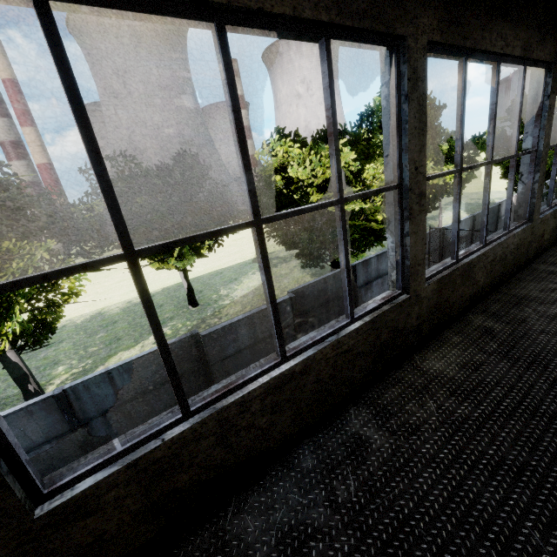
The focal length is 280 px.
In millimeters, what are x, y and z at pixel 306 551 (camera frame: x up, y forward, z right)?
(-1961, 2002, 203)

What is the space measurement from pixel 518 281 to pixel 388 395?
4016 mm

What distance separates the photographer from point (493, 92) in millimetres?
3867

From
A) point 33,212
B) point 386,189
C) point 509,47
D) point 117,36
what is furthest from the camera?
point 117,36

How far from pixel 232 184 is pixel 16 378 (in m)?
66.7

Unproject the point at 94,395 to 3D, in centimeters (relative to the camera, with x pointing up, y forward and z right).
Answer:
(-252, 600, -397)

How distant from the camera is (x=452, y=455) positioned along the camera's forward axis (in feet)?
8.07

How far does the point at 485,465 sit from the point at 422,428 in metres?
0.52

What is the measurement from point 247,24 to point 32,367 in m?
19.0

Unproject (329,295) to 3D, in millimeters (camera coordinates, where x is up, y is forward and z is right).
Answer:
(-577, 9469, 1731)

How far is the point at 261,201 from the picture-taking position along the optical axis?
1301 centimetres

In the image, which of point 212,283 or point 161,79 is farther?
point 161,79

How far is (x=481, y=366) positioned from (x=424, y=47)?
3559mm

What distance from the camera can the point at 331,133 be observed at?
95.4 inches

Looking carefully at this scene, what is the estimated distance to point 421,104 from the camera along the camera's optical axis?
288cm

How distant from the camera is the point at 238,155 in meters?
2.01

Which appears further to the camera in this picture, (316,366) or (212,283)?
(212,283)

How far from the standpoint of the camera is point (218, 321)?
16.0 m

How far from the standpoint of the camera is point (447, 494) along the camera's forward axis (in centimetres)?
219

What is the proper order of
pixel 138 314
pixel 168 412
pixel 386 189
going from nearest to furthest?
pixel 168 412 < pixel 386 189 < pixel 138 314

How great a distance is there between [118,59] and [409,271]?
76.2 meters

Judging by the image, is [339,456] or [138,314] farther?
[138,314]

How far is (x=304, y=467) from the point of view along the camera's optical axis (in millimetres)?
2578
